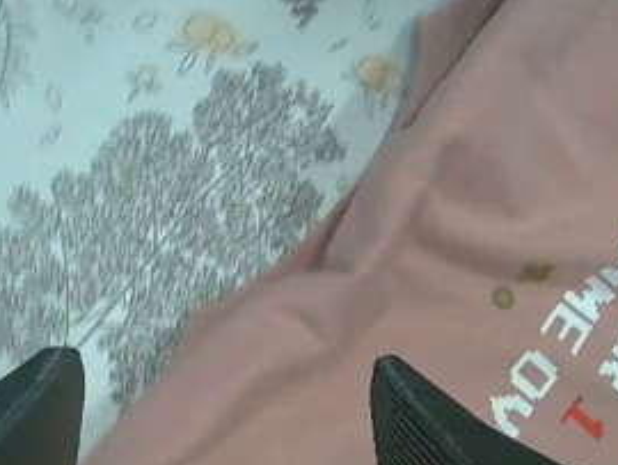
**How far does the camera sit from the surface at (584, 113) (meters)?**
0.296

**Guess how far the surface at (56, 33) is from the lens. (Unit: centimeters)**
27.2

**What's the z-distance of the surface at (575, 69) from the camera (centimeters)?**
30.1

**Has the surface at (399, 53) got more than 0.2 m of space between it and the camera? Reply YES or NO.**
YES

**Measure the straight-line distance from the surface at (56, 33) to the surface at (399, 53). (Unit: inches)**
4.5

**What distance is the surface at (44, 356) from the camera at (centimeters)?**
13.6

